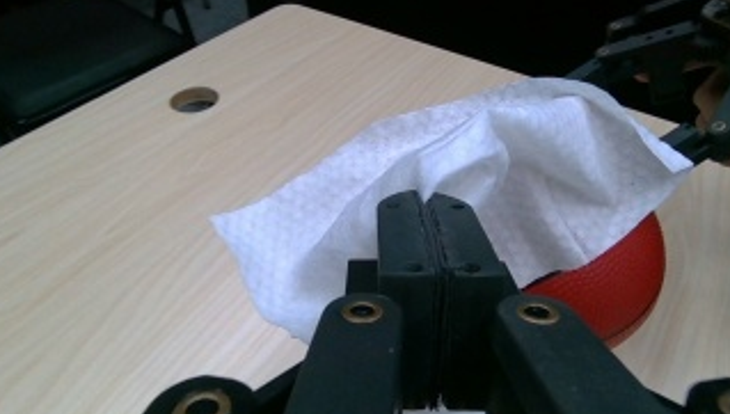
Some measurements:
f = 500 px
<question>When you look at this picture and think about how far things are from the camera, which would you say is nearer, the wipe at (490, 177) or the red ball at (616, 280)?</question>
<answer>the wipe</answer>
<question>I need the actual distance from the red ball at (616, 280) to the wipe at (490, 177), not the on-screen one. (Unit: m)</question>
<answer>0.182m</answer>
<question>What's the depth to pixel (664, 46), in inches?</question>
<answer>10.5in</answer>
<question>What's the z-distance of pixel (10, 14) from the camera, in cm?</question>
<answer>113.0cm</answer>
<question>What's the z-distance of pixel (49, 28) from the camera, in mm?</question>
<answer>1078mm</answer>
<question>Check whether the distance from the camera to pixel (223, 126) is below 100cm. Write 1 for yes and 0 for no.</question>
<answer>1</answer>
